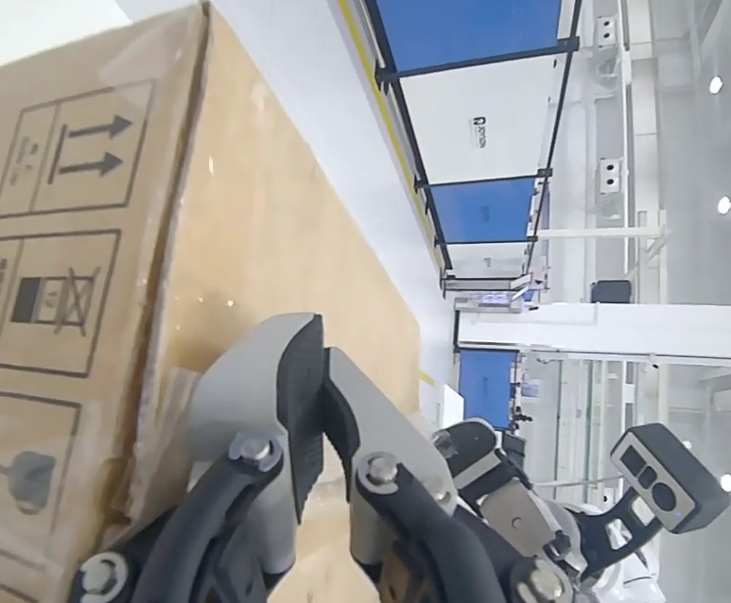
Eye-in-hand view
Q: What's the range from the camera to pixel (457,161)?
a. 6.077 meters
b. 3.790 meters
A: b.
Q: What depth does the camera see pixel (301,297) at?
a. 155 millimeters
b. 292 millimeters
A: a.
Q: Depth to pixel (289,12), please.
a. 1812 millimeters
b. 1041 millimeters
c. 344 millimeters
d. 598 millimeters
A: a.
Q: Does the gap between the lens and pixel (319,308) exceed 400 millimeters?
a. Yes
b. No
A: b.
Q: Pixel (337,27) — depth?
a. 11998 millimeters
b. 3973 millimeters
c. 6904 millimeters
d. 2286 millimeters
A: d.
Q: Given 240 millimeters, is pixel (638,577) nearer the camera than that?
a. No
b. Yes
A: a.
